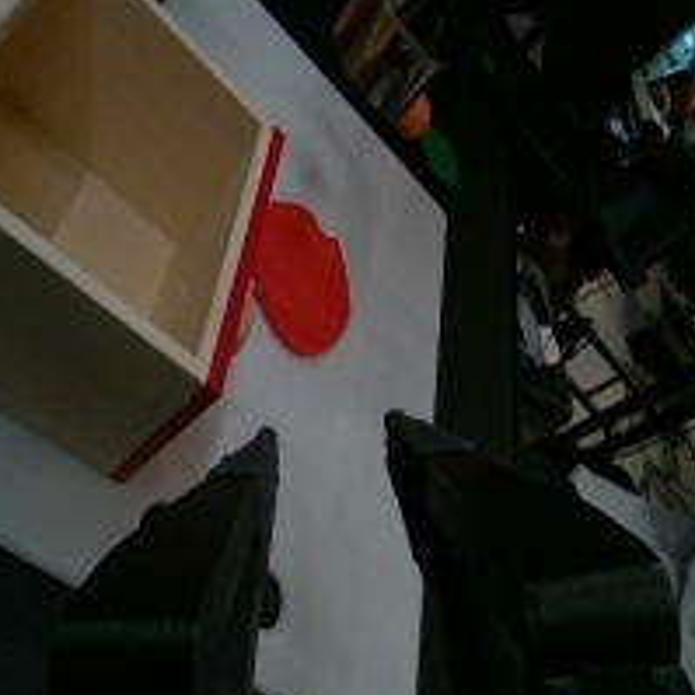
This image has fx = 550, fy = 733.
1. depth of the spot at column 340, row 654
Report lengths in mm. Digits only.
295
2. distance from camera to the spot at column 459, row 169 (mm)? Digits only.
576
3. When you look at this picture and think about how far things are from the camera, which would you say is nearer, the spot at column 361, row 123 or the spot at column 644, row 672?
spot at column 644, row 672
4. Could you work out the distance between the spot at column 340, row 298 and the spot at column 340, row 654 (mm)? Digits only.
172
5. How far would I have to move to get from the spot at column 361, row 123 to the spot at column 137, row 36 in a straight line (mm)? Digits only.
272
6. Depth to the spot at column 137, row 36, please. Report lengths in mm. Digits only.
228
